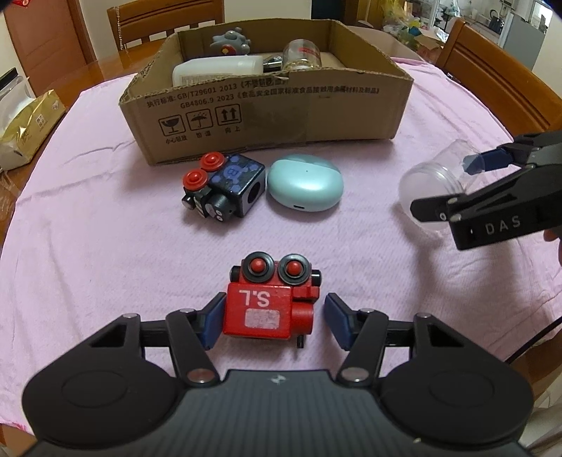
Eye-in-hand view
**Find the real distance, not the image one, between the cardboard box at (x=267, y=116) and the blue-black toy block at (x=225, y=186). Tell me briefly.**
The distance is about 7.4 cm.

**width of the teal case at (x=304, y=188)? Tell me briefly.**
roughly 5.8 cm

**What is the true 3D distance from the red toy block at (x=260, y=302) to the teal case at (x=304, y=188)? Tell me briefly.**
It comes to 9.0 cm.

